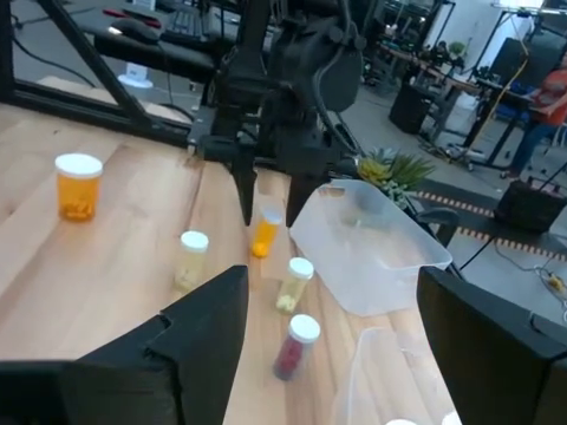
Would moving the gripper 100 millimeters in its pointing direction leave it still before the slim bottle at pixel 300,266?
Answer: Yes.
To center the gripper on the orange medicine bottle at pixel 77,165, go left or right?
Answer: Left, judging by the image.
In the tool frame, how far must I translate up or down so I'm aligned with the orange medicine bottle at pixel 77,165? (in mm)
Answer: Go 38 millimeters down.
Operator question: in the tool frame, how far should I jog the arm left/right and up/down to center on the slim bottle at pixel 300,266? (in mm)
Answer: It's 14 millimeters left and 132 millimeters down in the gripper's frame.
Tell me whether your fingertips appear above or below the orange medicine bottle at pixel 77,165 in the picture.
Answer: The fingertips appear below the orange medicine bottle at pixel 77,165 in the picture.
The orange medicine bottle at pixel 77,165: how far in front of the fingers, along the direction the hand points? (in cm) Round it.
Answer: About 30 centimeters along the axis.
